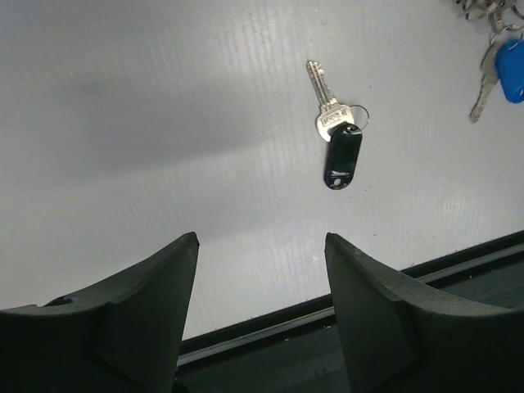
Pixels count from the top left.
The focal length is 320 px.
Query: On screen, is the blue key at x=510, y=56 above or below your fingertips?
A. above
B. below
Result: A. above
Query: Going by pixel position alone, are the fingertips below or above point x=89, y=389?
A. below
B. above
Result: B. above
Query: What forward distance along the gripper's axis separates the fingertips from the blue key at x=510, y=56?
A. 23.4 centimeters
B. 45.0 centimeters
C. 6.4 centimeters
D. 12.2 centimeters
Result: D. 12.2 centimeters
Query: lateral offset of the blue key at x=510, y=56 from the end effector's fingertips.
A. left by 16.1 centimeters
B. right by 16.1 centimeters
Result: B. right by 16.1 centimeters
